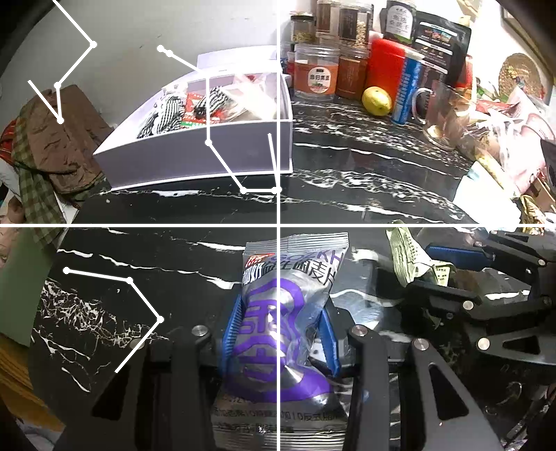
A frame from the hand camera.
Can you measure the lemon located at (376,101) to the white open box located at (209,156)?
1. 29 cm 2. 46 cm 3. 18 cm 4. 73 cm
1
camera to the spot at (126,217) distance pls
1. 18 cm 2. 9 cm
1
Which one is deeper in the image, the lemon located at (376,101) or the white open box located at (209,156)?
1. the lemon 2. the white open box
1
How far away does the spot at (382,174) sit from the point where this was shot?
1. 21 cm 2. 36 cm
1
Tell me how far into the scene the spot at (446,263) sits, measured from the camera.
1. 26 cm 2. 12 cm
2
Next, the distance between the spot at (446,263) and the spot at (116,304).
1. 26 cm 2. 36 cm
1
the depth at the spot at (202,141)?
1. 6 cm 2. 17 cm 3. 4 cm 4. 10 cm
2
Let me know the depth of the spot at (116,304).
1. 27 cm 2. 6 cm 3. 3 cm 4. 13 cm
4
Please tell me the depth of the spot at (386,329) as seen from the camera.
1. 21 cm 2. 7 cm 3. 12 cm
3
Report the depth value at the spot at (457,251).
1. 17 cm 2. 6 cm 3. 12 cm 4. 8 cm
3
